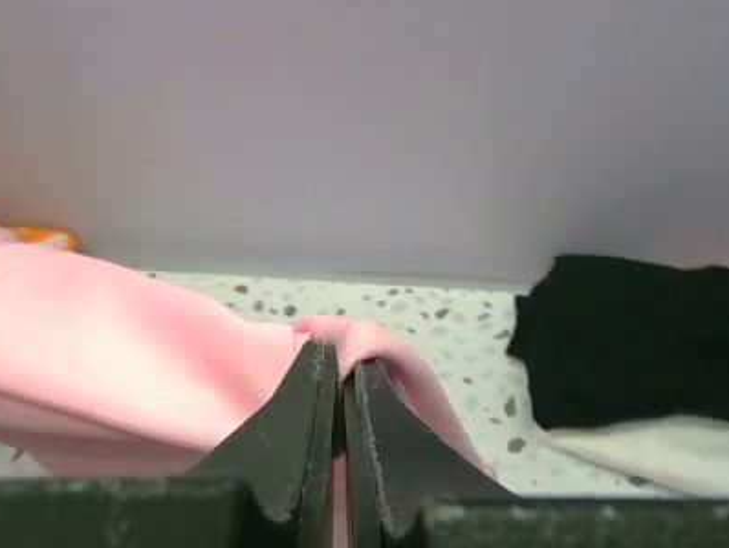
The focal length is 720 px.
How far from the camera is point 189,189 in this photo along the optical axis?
2.885ft

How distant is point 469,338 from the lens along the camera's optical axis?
2.598 ft

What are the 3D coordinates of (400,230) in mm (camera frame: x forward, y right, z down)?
(857, 42, -52)

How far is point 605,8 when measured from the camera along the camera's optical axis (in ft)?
2.106

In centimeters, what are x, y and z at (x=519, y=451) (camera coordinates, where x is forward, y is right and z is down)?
(68.0, 14.5, 16.7)

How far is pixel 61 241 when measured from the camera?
0.951 m

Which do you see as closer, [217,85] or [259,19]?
[259,19]

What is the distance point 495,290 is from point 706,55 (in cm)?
33.2

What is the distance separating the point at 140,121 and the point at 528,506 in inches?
33.66

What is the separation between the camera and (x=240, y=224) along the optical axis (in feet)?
2.955

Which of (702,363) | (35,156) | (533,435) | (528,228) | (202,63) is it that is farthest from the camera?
(35,156)

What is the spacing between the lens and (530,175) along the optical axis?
77.4 centimetres

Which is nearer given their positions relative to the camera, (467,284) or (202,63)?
(202,63)

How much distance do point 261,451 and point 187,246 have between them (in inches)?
34.93

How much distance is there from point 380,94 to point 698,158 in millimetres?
326

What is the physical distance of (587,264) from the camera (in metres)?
0.785

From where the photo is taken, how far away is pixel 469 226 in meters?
0.834

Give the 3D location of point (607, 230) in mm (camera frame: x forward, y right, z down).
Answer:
(802, 268, -49)

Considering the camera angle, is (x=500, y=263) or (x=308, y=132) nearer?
(x=308, y=132)

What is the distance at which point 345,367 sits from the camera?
126 millimetres

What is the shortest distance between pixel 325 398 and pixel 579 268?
715mm

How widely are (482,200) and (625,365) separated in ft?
0.816

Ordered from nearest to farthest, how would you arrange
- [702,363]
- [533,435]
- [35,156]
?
[702,363], [533,435], [35,156]
